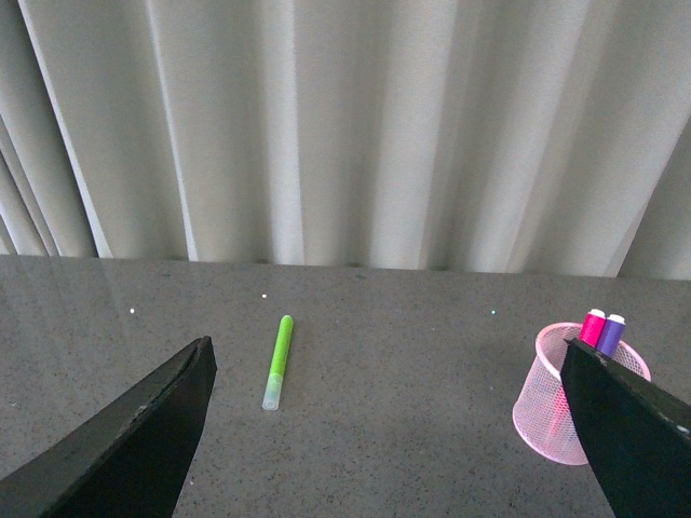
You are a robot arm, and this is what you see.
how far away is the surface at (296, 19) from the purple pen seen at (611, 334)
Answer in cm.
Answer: My estimate is 43.6 cm.
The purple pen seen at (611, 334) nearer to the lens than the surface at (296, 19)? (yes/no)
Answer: yes
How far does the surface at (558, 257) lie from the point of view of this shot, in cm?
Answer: It's about 68.2 cm away.
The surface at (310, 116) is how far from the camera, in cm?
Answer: The camera is 52.9 cm from the surface at (310, 116).
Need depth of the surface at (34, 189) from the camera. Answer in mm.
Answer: Its depth is about 583 mm.
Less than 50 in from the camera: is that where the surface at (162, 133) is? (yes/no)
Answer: yes
